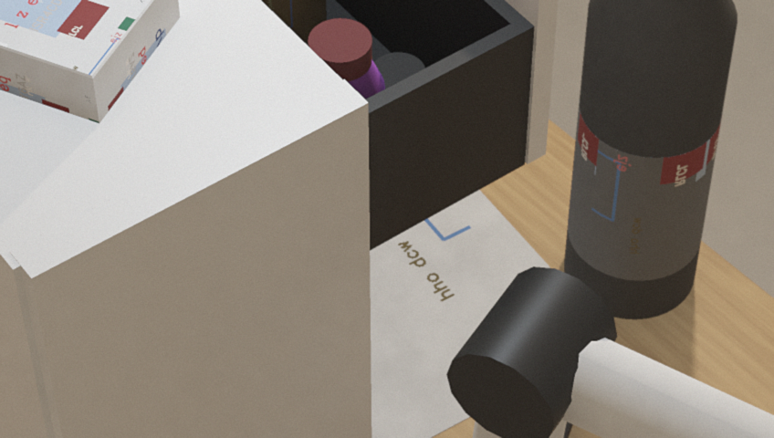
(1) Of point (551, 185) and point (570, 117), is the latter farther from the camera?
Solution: yes
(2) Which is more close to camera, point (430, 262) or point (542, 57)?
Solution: point (542, 57)
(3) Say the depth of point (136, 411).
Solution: 0.96 m
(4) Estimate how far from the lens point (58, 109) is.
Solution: 0.91 m
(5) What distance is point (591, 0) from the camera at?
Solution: 1.25 m
